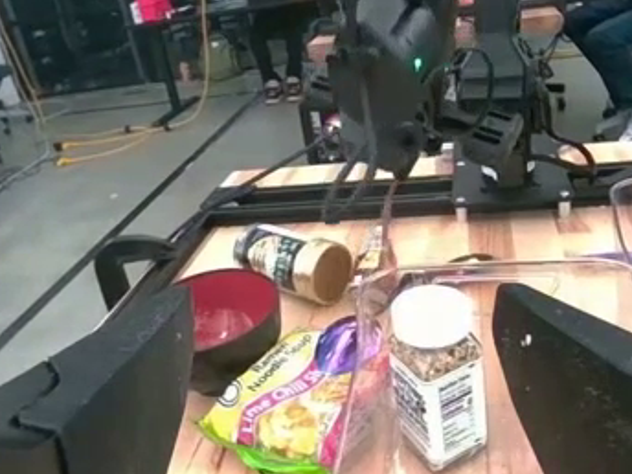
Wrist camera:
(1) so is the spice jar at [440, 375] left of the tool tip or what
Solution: no
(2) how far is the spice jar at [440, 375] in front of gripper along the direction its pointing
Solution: roughly 0.187 metres
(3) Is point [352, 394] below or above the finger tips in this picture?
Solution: below
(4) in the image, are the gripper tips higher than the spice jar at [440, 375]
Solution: yes
